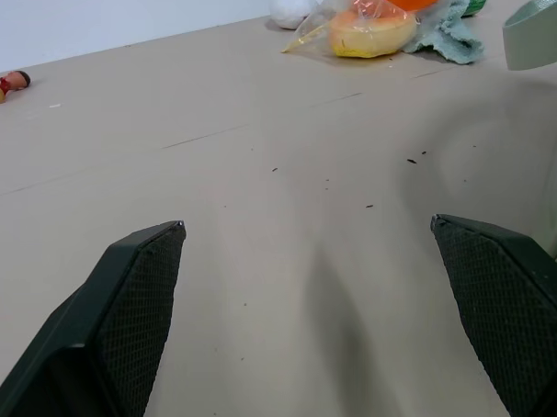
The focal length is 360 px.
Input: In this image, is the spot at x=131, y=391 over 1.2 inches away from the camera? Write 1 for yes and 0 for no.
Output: 1
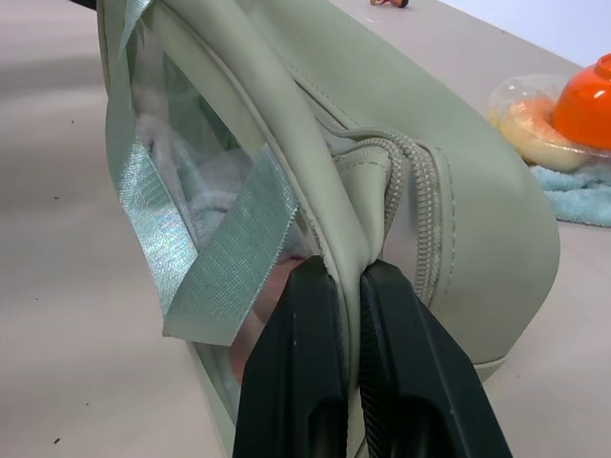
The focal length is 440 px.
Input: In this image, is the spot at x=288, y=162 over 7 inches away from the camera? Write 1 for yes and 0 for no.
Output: 0
